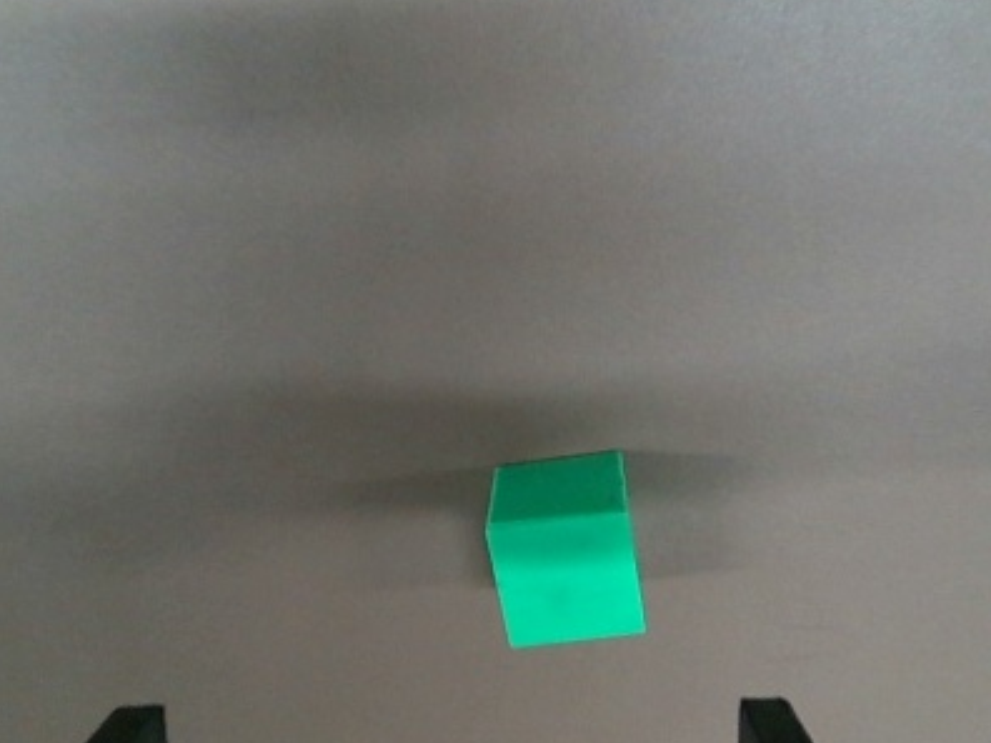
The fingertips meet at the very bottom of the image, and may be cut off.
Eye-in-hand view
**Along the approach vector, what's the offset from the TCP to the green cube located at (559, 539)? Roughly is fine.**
8 cm

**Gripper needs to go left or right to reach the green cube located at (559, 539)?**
Right

